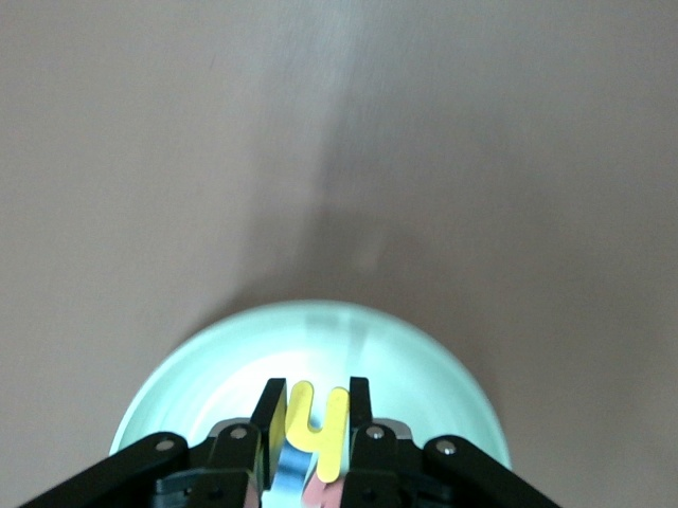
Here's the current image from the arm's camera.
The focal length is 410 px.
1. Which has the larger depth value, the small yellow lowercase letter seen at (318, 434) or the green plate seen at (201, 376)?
the green plate
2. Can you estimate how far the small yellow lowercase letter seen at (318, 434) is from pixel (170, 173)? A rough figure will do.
15 centimeters
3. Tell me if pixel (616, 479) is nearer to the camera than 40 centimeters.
yes
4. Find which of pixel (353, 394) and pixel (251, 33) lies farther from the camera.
pixel (251, 33)
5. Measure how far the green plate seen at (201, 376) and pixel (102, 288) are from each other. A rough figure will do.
7 centimeters
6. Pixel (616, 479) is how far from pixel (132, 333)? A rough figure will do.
28 centimeters
